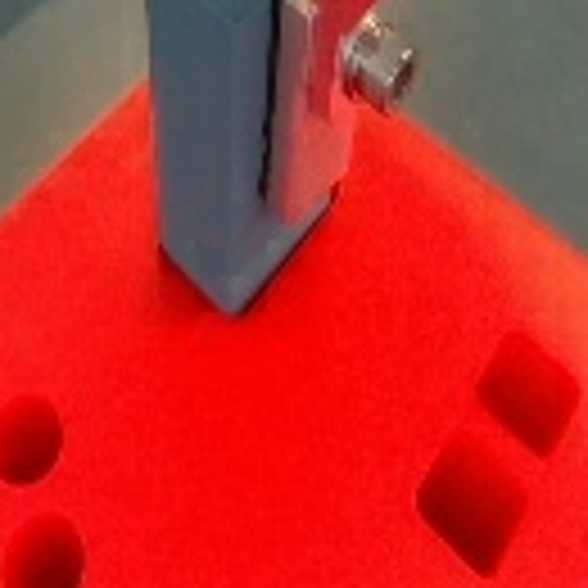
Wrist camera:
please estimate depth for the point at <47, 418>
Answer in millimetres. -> It's roughly 144 millimetres from the lens.
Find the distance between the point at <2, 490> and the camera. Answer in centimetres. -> I'd estimate 13.3 centimetres.
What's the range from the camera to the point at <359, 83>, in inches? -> Around 4.7 inches.
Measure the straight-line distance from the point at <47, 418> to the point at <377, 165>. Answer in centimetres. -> Just about 9.2 centimetres.
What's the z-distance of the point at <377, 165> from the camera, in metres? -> 0.181 metres from the camera.
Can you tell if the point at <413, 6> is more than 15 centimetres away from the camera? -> yes
